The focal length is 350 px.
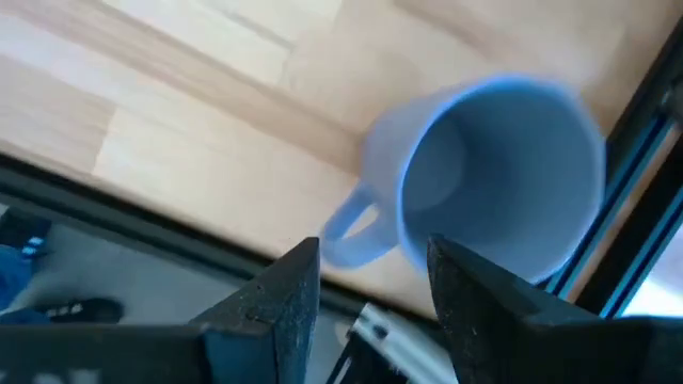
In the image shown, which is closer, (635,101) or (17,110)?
(17,110)

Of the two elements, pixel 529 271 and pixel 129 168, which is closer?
pixel 529 271

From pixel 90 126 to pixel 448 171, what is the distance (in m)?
0.214

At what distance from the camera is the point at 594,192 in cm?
14.0

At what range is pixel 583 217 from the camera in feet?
0.463

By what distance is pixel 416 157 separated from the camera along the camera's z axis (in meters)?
0.223

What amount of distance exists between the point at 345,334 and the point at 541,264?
149 millimetres

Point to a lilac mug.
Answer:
(502, 175)

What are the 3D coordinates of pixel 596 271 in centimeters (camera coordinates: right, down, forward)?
(18.8, 5.8, 25.3)

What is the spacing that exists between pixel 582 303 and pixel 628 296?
0.030m

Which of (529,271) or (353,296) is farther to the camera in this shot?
(353,296)

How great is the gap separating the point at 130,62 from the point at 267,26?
0.076 m

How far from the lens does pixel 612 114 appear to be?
0.792 ft

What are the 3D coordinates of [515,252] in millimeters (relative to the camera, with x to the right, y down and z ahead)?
(77, 26, 152)

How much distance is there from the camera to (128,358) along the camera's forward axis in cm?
3.7

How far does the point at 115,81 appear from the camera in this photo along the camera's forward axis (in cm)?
18.7

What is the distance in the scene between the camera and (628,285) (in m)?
0.246

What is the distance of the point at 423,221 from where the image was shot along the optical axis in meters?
0.221
